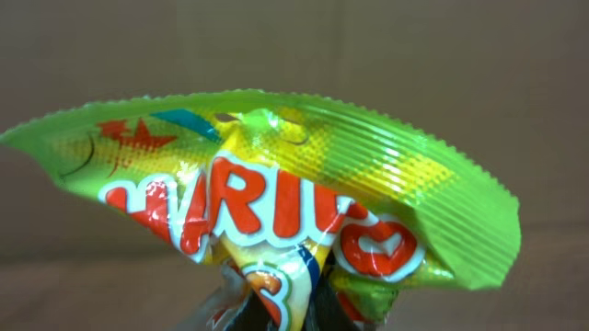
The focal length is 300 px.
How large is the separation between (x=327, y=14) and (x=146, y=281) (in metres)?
0.390

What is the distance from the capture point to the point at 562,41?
293 mm

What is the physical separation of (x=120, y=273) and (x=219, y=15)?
1.191 feet

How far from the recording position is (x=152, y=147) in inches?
3.18

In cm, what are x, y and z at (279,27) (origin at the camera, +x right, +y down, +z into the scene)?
(-1.1, -12.2, 26.5)

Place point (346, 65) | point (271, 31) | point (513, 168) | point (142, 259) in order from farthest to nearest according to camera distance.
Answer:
point (142, 259), point (513, 168), point (346, 65), point (271, 31)

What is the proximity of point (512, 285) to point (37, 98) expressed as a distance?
566mm

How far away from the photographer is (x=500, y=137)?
14.01 inches

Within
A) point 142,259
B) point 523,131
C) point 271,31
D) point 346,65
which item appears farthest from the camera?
point 142,259

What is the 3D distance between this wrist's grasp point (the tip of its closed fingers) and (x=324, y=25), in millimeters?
237

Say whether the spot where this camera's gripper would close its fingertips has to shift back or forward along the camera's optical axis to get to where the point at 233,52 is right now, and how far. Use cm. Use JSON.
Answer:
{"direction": "forward", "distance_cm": 18.0}

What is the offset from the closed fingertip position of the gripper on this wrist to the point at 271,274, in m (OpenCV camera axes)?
(-0.004, -0.011, -0.030)

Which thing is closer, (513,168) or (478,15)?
(478,15)

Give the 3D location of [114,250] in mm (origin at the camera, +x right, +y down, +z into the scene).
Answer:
(-250, 123, 419)

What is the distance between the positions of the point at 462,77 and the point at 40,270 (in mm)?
593

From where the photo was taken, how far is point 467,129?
0.346 metres

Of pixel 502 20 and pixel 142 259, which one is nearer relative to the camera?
pixel 502 20

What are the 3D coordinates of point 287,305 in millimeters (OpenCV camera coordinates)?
(-1, 31, 65)

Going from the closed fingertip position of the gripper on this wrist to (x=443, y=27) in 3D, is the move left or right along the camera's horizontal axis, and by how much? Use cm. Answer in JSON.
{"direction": "right", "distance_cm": 14.1}

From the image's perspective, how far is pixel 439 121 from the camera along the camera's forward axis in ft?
1.105

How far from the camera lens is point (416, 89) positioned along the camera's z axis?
312 millimetres

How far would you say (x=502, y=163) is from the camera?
38.1 cm

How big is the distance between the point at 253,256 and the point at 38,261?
511mm

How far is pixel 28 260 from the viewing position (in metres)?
0.417

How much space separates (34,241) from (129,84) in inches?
11.28

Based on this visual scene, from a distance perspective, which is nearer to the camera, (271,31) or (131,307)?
(271,31)

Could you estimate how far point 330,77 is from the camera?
0.297 m
